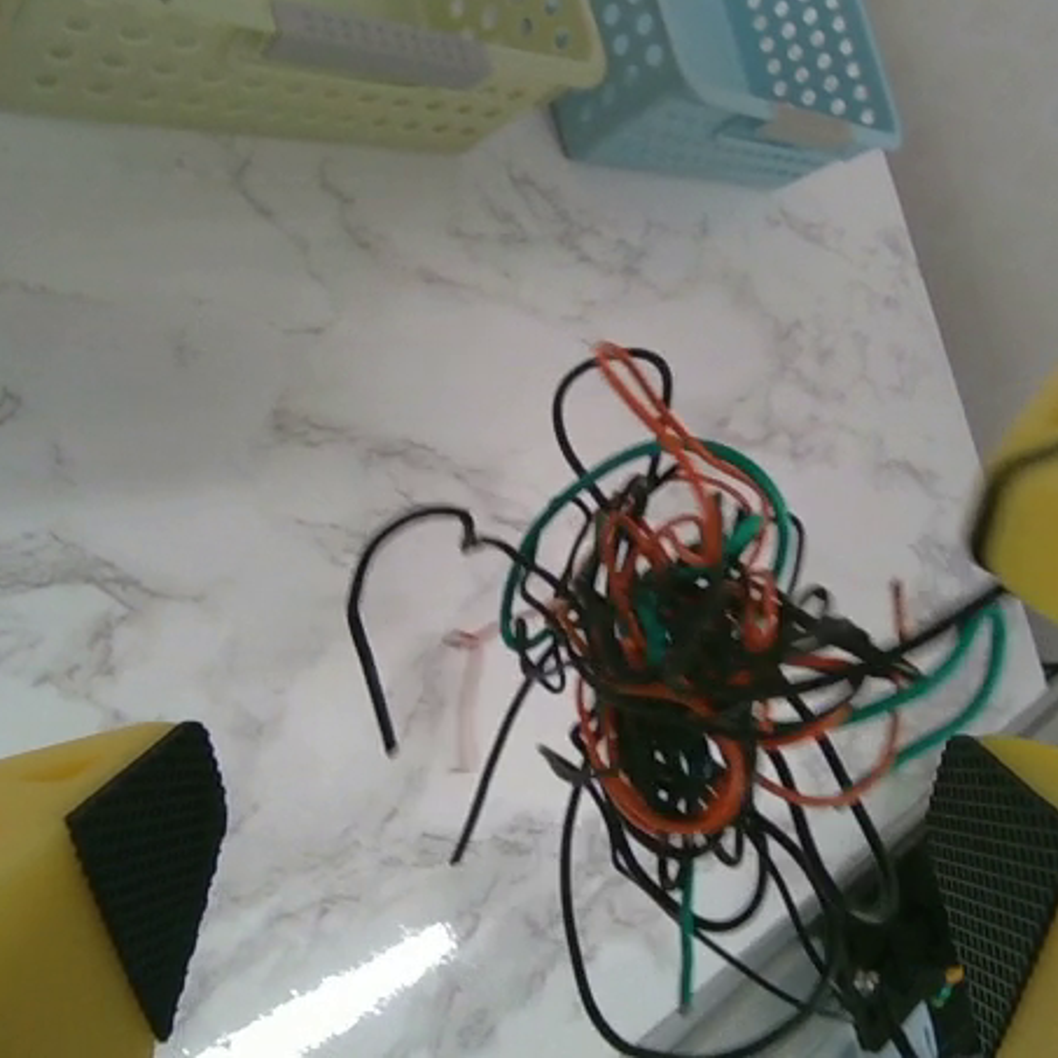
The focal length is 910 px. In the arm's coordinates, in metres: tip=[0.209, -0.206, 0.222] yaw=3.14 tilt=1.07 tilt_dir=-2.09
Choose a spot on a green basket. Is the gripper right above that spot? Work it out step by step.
Green basket: at (351, 40)
Spot straight below the gripper: (53, 806)
Error right in the picture ≈ 0.017 m
Error up in the picture ≈ 0.212 m
Picture right, in the arm's axes = (cos(yaw), sin(yaw)) = (cos(3.14), sin(3.14)) = (-1.000, 0.002)
Picture up, in the arm's axes = (-sin(yaw), cos(yaw)) = (-0.002, -1.000)
Move = error right × picture right + error up × picture up = 0.017 × (-1.000, 0.002) + 0.212 × (-0.002, -1.000) = (-0.017, -0.212) m
Goal = tip + move = (0.209, -0.206) + (-0.017, -0.212) = (0.192, -0.418) m
Distance to move = √((-0.017)² + (-0.212)²) = 0.213 m
Lined up (within 0.02 m)? 0.213 ≥ 0.02, so no
